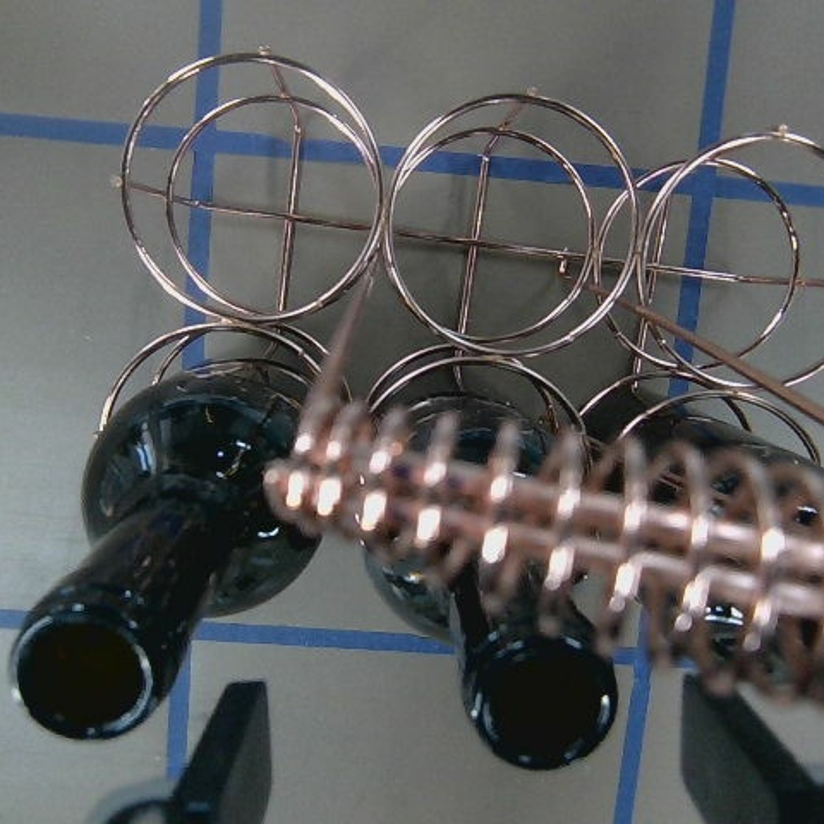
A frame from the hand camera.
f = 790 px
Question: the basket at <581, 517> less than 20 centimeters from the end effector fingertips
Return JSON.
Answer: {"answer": true}

